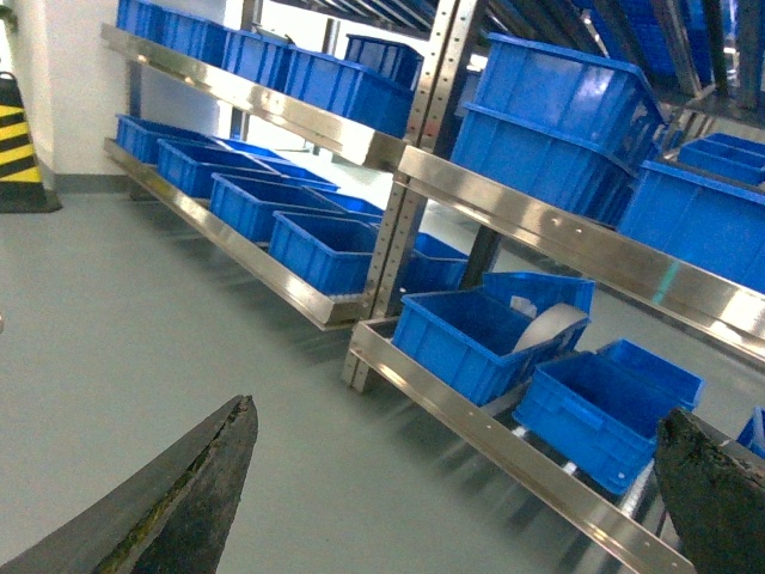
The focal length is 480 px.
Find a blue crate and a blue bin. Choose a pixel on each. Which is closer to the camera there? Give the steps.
Blue crate: pixel (338, 86), depth: about 140.4 cm
Blue bin: pixel (395, 60), depth: about 190.6 cm
Comparison: 140.4 < 190.6
Closer: blue crate
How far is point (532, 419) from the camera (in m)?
1.281
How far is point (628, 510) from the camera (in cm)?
114.2
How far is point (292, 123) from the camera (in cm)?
152.4
